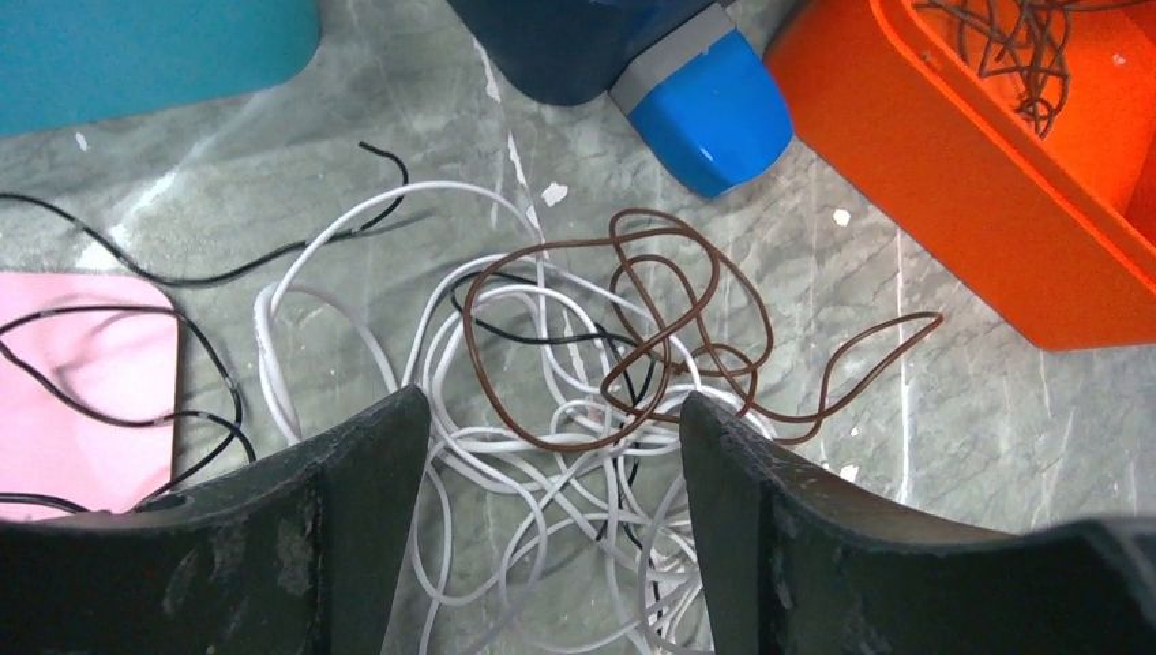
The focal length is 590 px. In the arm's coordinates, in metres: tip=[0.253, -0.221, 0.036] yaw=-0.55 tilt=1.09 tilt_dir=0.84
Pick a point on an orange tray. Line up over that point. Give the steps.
Orange tray: pixel (1025, 208)
Going straight down, the gripper lands at: (525, 404)
Gap right in the image ≈ 0.154 m
Gap up in the image ≈ 0.066 m
Image right, in the arm's axes = (cos(yaw), sin(yaw)) = (cos(-0.55), sin(-0.55)) = (0.853, -0.523)
Image up, in the arm's axes = (-sin(yaw), cos(yaw)) = (0.523, 0.853)
Move = gap right * image right + gap up * image up = 0.154 * (0.853, -0.523) + 0.066 * (0.523, 0.853) = (0.166, -0.024) m
New position = tip + move = (0.253, -0.221) + (0.166, -0.024) = (0.419, -0.245) m
Length of the move = sqrt(0.166^2 + (-0.024)^2) = 0.168 m
Lined up to begin with (within 0.02 m)? 0.168 >= 0.02, so no
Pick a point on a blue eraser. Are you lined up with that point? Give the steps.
Blue eraser: pixel (695, 94)
Going straight down, the gripper lands at: (525, 404)
Gap right in the image ≈ 0.045 m
Gap up in the image ≈ 0.095 m
Image right, in the arm's axes = (cos(yaw), sin(yaw)) = (cos(-0.55), sin(-0.55)) = (0.853, -0.523)
Image up, in the arm's axes = (-sin(yaw), cos(yaw)) = (0.523, 0.853)
Move = gap right * image right + gap up * image up = 0.045 * (0.853, -0.523) + 0.095 * (0.523, 0.853) = (0.088, 0.057) m
New position = tip + move = (0.253, -0.221) + (0.088, 0.057) = (0.341, -0.164) m
Length of the move = sqrt(0.088^2 + 0.057^2) = 0.105 m
Lined up (within 0.02 m)? 0.105 >= 0.02, so no
